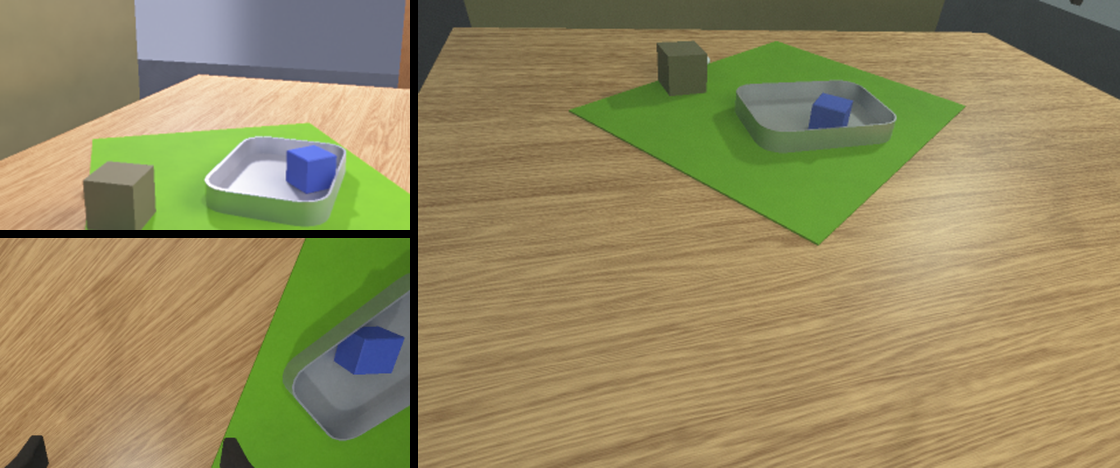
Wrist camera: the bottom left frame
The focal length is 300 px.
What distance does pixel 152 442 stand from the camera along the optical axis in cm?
35.7

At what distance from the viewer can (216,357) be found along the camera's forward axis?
1.083 feet

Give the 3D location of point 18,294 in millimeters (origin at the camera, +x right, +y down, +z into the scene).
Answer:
(-179, -57, 263)

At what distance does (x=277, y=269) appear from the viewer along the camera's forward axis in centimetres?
30.8

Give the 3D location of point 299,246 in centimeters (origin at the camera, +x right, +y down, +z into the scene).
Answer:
(8.1, -9.4, 30.4)

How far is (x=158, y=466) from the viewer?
0.373m

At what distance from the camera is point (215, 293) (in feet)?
0.997

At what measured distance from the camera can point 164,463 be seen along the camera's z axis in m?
0.373

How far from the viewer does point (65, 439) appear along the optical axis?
0.331 meters

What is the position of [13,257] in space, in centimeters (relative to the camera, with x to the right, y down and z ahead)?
(-17.4, -8.8, 25.1)

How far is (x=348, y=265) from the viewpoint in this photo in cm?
31.8

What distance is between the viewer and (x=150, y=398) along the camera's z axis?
33.3 cm

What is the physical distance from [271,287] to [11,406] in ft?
1.007
